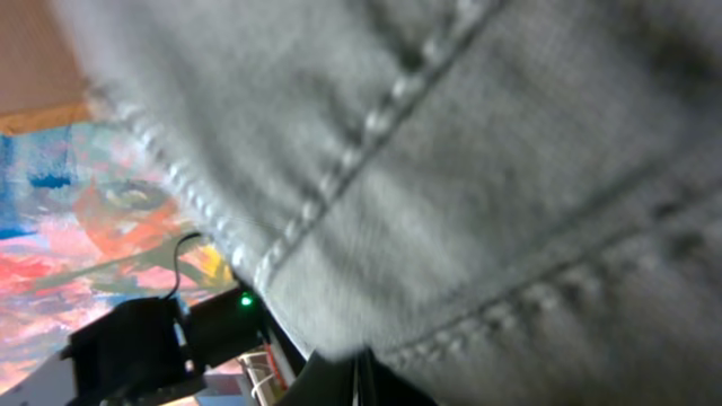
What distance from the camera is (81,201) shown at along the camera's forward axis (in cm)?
81.9

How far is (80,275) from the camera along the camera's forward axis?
0.948 m

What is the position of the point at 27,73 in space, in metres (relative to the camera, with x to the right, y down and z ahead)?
(-0.560, -0.216, 0.616)

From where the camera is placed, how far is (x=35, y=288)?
2.965ft

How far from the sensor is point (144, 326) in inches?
12.62

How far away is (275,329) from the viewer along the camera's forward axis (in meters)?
0.326

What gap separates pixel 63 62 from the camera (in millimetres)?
632

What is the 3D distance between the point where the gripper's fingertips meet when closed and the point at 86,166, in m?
0.898

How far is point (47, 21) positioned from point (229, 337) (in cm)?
61.1

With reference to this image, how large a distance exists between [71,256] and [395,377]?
3.607 feet

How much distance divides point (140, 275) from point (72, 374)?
87.6 centimetres

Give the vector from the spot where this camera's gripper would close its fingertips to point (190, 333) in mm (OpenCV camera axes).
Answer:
(-155, 88, 243)

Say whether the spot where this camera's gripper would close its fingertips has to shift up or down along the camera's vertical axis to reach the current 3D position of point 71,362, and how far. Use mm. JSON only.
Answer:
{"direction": "down", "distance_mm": 97}

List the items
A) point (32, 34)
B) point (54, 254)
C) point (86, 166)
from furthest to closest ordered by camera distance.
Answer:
point (54, 254), point (86, 166), point (32, 34)

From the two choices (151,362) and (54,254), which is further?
(54,254)

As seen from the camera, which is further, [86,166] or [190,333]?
[86,166]

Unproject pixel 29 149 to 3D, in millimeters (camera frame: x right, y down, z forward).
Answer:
(-628, -99, 694)

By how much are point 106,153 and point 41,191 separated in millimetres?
148

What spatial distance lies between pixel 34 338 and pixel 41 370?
0.997 metres

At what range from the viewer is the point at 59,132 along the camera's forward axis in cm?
70.2

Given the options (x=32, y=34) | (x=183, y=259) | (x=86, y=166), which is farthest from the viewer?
(x=183, y=259)

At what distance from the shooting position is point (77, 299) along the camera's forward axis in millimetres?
993

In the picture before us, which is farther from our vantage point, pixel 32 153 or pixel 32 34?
pixel 32 153

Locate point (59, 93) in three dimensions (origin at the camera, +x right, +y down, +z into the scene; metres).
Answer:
(-0.543, -0.197, 0.659)

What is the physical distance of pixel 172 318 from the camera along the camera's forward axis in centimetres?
34.3

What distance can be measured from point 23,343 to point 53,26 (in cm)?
89.9
